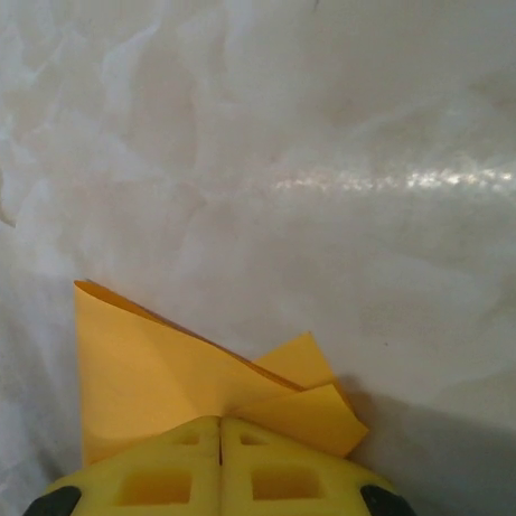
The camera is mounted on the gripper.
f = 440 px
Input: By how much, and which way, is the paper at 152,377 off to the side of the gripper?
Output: 0.6 in to the left
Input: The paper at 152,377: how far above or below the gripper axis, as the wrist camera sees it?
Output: 0.1 in up
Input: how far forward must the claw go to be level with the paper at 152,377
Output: around 0.7 in
